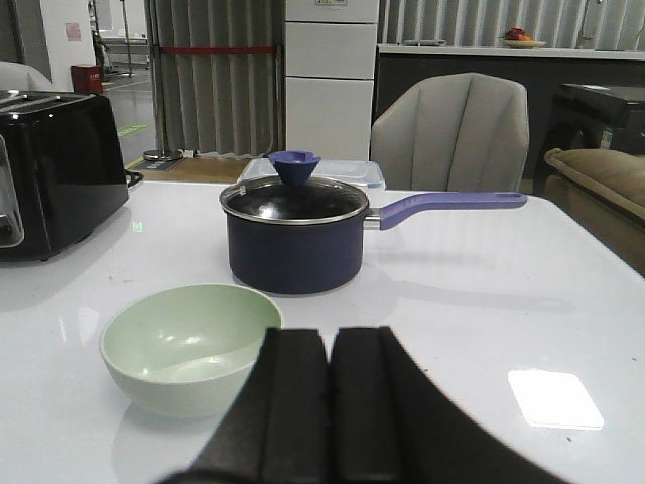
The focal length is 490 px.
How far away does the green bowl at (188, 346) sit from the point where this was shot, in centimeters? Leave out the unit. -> 45.4
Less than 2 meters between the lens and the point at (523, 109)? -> Yes.
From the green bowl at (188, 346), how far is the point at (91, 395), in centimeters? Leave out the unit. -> 8.9
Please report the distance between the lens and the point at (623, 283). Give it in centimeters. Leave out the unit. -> 58.6
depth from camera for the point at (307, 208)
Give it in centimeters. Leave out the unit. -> 54.2
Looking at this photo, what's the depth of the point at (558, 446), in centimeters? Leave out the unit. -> 35.5
